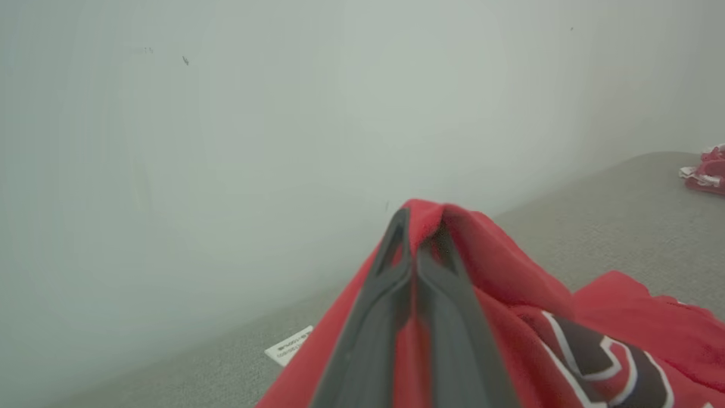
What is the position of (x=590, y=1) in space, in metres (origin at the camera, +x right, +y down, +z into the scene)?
(0.388, -0.348, 0.580)

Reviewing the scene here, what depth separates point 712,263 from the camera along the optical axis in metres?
0.298

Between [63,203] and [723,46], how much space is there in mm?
1268

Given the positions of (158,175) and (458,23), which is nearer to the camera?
(158,175)

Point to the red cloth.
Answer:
(501, 262)

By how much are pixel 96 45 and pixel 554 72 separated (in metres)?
0.632

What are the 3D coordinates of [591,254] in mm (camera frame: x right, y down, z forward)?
(232, 52, 346)

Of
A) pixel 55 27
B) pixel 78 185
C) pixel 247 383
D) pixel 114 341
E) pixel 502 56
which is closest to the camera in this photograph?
pixel 247 383

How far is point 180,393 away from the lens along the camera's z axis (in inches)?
12.15

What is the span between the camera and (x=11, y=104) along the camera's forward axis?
1.269 ft

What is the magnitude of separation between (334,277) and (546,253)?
0.316m

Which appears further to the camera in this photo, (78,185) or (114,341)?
(114,341)

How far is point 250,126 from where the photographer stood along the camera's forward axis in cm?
46.6

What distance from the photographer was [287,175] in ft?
1.637

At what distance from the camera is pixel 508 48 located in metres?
0.554

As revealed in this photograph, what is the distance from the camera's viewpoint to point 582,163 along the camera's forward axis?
2.261 ft

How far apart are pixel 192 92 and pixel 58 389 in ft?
1.325

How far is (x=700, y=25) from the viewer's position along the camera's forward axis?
69.5 cm
